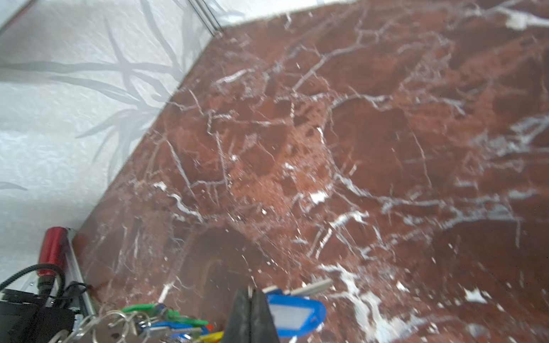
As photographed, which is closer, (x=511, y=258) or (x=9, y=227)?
(x=511, y=258)

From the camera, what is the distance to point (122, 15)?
0.588m

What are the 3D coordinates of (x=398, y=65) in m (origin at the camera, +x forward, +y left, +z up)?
(0.353, -0.169, 0.139)

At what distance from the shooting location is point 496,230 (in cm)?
22.9

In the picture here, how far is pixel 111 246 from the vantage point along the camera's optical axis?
47.2cm

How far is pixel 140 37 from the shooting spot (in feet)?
2.074

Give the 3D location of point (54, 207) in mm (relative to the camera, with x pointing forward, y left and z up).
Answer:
(581, 592, -92)

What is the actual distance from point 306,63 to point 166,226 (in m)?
0.381

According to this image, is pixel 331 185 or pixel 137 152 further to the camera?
pixel 137 152

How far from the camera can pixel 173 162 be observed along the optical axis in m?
0.506

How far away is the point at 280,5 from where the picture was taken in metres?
0.603

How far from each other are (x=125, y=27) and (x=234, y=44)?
11.89 inches

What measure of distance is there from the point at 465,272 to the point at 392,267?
5.3cm

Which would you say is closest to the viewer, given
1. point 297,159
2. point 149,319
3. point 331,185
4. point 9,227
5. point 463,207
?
point 149,319

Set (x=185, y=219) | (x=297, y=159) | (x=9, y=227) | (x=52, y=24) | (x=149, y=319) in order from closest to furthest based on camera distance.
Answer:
(x=149, y=319), (x=297, y=159), (x=185, y=219), (x=52, y=24), (x=9, y=227)

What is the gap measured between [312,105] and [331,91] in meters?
0.036

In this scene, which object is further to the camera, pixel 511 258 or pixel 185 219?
pixel 185 219

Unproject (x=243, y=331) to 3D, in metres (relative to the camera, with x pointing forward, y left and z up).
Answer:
(0.070, 0.009, -0.043)

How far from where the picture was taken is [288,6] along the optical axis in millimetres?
586

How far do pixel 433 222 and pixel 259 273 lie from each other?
19.4cm

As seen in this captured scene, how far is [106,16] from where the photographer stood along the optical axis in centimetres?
56.2

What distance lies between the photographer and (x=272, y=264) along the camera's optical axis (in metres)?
0.301

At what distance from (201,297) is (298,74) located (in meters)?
0.379
